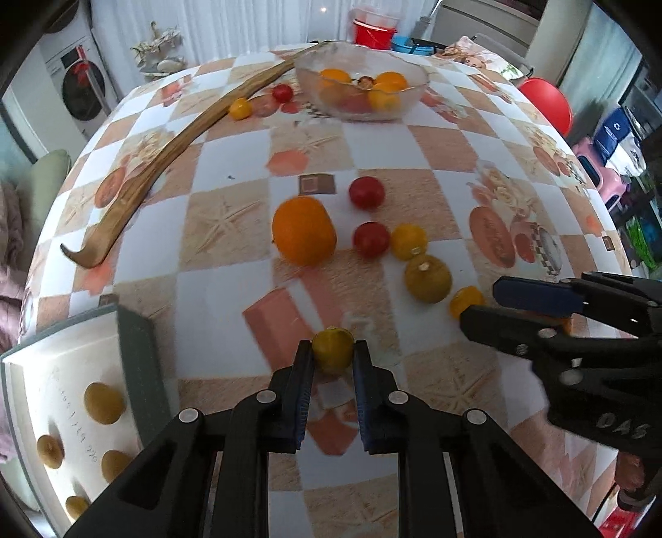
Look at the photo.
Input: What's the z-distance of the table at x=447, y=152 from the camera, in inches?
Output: About 7.7 in
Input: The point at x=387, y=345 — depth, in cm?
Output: About 13.3 cm
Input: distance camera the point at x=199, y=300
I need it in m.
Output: About 0.136 m
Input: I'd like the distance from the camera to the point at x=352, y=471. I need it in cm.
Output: About 10.7 cm
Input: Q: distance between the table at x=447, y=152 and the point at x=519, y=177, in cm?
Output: About 8.8 cm
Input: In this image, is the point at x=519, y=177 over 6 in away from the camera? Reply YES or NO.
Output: YES
